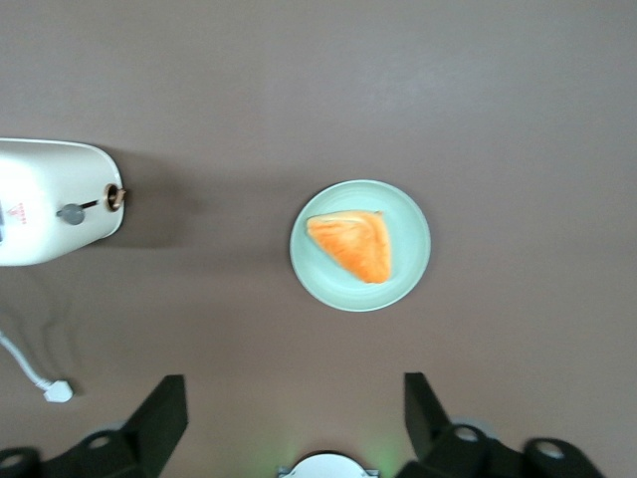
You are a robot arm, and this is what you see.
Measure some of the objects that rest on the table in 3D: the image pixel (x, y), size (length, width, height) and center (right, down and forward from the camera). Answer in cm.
- light green plate: [329, 284], [20.0, 19.4, 1.7], [6.1, 1.2, 56.8] cm

